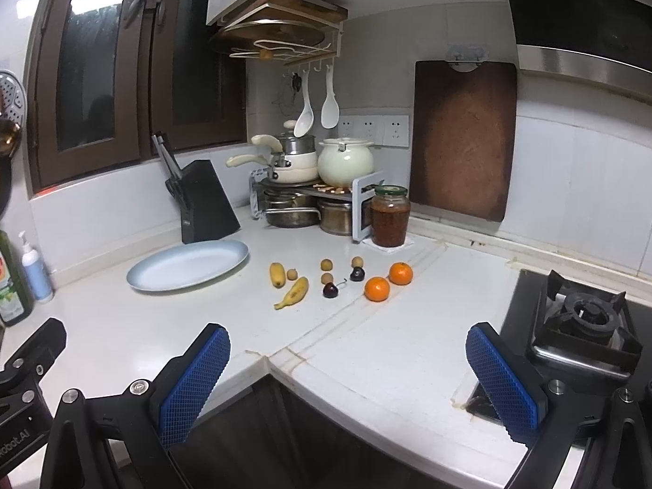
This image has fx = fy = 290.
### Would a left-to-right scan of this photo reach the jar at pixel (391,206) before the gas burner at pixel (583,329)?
yes

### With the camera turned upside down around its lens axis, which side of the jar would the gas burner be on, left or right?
left

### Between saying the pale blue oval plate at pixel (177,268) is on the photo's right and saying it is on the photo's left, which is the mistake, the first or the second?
the first

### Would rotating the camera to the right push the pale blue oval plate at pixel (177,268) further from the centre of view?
yes

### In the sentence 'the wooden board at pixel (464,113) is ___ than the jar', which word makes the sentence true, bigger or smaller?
bigger

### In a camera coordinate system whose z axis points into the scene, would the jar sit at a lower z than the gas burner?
no

